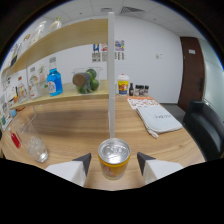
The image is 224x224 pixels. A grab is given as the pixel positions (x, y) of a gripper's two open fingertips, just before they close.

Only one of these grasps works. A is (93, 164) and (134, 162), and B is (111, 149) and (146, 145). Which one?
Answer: A

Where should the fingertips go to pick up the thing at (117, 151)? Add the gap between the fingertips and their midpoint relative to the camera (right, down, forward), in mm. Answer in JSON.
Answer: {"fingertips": [[94, 157], [133, 158]], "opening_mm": 74, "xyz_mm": [4, 86, 146]}

